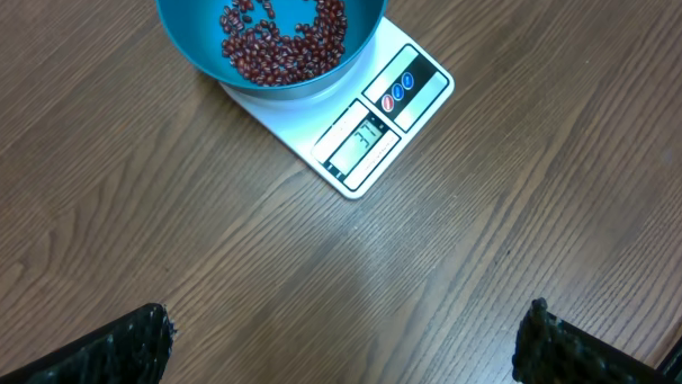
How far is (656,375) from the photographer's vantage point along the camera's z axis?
5.9 centimetres

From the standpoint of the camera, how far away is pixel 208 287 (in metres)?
0.332

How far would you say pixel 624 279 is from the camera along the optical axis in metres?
0.331

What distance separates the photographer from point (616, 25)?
0.368m

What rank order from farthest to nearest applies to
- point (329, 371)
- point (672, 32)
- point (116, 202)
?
point (672, 32), point (116, 202), point (329, 371)

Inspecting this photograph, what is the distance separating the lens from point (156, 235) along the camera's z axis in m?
0.339

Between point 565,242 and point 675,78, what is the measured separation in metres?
0.208

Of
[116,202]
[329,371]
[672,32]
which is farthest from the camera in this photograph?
[672,32]

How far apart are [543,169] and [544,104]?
0.066 metres

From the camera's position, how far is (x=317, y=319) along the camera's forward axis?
327 millimetres

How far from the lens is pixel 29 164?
1.146 feet

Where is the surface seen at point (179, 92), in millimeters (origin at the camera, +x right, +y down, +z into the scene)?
(-157, -96, 359)

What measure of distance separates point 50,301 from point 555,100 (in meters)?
0.512

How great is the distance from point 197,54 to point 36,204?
21.9cm

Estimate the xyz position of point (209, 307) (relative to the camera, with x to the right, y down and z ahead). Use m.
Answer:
(-0.118, 0.104, 0.329)

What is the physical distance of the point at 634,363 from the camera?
2.50 inches

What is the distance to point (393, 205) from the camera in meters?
0.342

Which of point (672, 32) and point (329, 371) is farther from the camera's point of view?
point (672, 32)

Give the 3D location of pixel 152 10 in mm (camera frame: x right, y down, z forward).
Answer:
(-190, -183, 372)

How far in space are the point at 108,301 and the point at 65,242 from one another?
0.068m

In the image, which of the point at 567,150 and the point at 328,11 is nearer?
the point at 328,11

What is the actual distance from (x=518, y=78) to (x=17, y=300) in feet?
1.685

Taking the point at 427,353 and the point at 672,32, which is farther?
the point at 672,32
